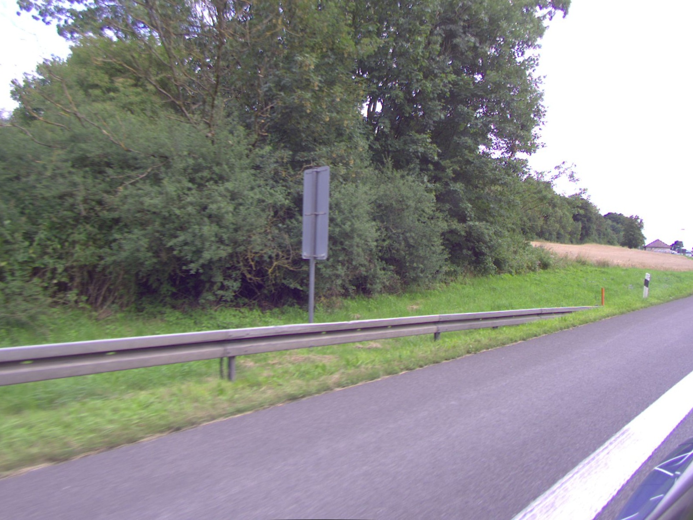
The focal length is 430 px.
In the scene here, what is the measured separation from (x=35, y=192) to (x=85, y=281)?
6.42 feet

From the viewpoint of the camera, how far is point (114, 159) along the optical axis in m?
8.59

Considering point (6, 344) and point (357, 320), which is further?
point (357, 320)

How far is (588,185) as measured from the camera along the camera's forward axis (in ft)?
84.3

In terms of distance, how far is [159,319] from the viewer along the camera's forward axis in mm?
8295

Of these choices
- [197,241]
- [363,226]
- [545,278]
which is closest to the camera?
[197,241]

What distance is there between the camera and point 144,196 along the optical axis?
26.3ft

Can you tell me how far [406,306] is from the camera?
37.9ft

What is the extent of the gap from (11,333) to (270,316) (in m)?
4.79

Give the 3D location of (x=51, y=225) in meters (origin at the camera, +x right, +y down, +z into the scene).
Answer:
(-5.68, -0.64, 7.97)

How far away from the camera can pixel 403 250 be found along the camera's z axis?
12.9 meters

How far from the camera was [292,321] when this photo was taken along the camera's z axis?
9019 mm

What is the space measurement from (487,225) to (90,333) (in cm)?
1289

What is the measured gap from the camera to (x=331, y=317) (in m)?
9.67

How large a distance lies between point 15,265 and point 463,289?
12257 mm

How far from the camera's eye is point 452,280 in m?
16.8

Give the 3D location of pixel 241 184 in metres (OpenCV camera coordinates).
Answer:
(-1.98, -1.36, 8.00)

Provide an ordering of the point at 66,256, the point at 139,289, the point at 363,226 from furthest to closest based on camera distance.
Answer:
the point at 363,226 > the point at 139,289 > the point at 66,256

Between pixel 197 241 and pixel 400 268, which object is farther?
pixel 400 268

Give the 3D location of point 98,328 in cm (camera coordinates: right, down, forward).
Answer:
(-437, 115, 734)

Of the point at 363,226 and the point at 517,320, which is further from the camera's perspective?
the point at 363,226

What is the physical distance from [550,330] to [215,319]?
6691 millimetres

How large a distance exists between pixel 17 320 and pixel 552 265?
2289 centimetres
